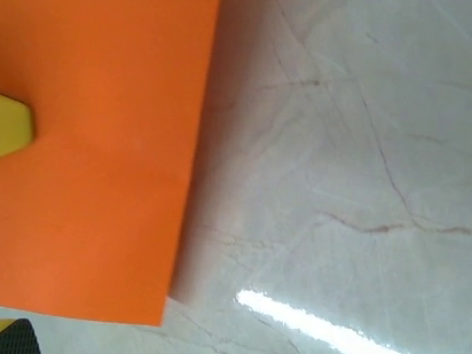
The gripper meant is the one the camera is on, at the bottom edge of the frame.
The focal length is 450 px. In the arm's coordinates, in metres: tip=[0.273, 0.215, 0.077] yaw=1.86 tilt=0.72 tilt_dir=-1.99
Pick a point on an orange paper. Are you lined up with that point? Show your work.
Orange paper: pixel (87, 4)
Spot straight below the gripper: (368, 273)
Error right in the picture ≈ -0.083 m
Error up in the picture ≈ 0.093 m
Picture right, in the arm's axes = (cos(yaw), sin(yaw)) = (cos(1.86), sin(1.86)) = (-0.285, 0.958)
Picture up, in the arm's axes = (-sin(yaw), cos(yaw)) = (-0.958, -0.285)
Move = error right * picture right + error up * picture up = -0.083 * (-0.285, 0.958) + 0.093 * (-0.958, -0.285) = (-0.065, -0.106) m
Goal = tip + move = (0.273, 0.215) + (-0.065, -0.106) = (0.208, 0.109) m
Distance to move = sqrt((-0.065)^2 + (-0.106)^2) = 0.124 m
Lined up (within 0.02 m)? 0.124 >= 0.02, so no
